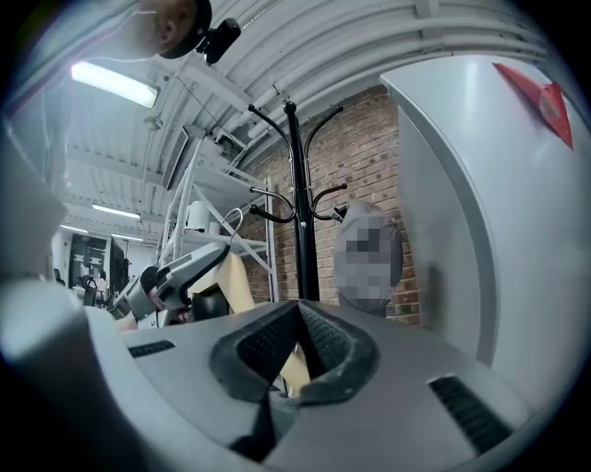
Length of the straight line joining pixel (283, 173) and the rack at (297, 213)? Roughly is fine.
95 centimeters.

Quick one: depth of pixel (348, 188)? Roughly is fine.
80 centimeters.

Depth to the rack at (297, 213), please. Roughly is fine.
34 centimeters.

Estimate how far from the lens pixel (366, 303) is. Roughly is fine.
20 centimeters.

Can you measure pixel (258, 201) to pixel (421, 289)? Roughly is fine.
123 centimeters.

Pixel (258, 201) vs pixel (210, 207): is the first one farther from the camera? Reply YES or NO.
YES.

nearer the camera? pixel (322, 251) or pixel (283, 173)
Pixel (322, 251).

